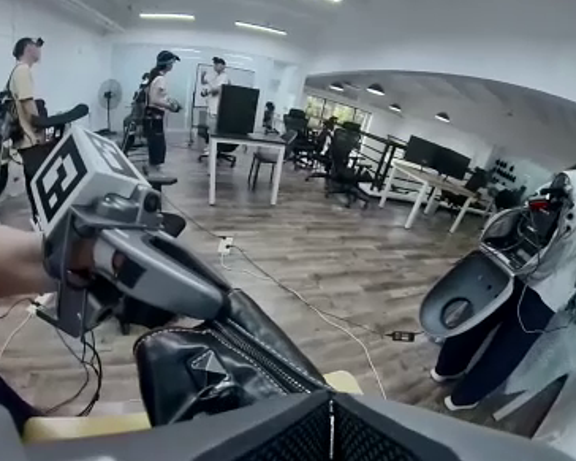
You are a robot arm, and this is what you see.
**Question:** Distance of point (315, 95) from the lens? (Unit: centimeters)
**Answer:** 530.0

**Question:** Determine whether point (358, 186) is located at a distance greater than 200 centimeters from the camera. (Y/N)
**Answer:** Y

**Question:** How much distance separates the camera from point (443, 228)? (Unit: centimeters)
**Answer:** 341.9

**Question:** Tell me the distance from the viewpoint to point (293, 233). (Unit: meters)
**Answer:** 2.406

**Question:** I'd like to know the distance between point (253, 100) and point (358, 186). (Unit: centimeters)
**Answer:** 198.9

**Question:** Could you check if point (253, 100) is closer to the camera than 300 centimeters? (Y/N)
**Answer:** Y

